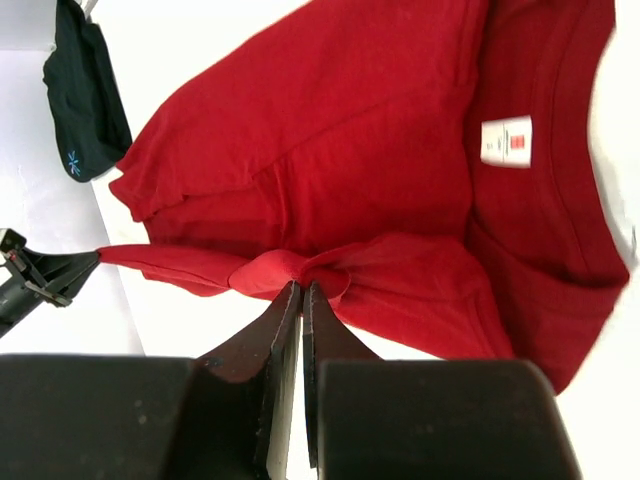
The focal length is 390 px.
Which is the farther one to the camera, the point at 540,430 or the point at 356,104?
the point at 356,104

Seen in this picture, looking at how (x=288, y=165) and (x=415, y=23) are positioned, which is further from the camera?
(x=288, y=165)

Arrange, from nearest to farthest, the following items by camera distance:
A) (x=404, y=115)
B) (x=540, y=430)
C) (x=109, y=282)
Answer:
(x=540, y=430) < (x=404, y=115) < (x=109, y=282)

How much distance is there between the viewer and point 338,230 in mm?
327

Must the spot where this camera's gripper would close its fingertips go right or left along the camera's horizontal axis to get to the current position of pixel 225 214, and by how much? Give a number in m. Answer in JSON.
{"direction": "left", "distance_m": 0.103}

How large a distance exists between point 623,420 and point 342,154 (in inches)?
9.48

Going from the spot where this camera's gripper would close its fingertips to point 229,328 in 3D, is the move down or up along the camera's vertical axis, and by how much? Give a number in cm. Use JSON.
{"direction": "down", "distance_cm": 9.8}

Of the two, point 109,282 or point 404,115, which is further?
point 109,282

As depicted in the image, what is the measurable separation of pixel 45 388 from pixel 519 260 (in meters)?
0.240

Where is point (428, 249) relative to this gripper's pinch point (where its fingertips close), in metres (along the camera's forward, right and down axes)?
(0.085, 0.071, -0.014)

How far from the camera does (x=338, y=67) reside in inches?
10.97

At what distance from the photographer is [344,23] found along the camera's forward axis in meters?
0.264

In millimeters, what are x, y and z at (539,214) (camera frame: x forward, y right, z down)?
(211, 119, -17)

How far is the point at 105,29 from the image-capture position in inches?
21.90

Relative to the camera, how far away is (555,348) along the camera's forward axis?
0.736 ft

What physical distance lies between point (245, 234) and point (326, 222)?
0.131m

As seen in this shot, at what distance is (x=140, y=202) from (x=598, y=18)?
1.946 feet

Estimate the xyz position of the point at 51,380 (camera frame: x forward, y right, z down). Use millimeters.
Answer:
(32, -22, 11)

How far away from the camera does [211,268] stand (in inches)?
15.83

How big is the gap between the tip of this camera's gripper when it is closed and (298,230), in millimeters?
213

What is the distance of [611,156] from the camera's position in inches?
7.29

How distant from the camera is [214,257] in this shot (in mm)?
414

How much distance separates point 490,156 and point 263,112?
20.8 cm

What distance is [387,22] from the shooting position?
0.790ft

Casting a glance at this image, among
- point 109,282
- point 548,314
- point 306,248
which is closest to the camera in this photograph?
point 548,314

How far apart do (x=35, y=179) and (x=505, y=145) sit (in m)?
0.879

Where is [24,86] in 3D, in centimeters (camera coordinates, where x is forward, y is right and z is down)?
(75.1, -57.4, -31.0)
